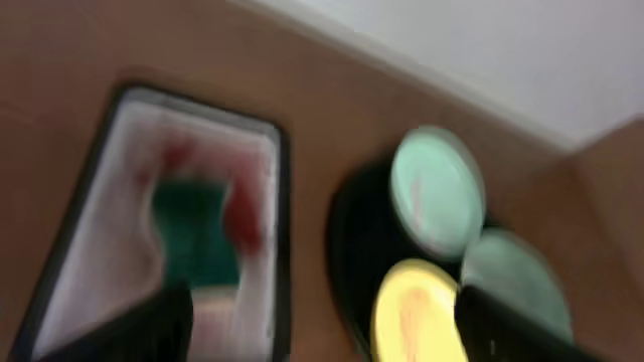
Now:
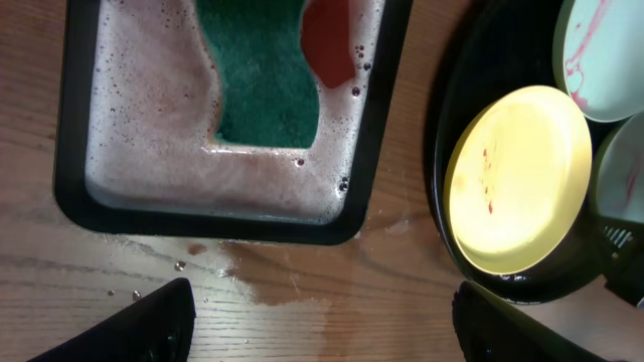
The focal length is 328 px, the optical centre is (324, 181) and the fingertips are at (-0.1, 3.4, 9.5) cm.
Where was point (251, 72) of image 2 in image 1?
[187, 246]
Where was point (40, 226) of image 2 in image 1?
out of view
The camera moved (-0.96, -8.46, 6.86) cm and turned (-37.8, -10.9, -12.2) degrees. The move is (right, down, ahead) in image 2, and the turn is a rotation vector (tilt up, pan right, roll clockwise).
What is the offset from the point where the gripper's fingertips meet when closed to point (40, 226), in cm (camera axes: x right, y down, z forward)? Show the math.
Match in image 1: out of view, so can't triangulate
Depth ≈ 20.4 cm
Right of the camera ≈ -17.9 cm
Down from the camera ≈ 2.8 cm
From the fingertips = (right, down, depth) - fingertips = (-17.9, 2.8, 20.4) - (-0.1, 3.4, 9.5) = (-17.8, -0.6, 10.9) cm
Between the fingers? no
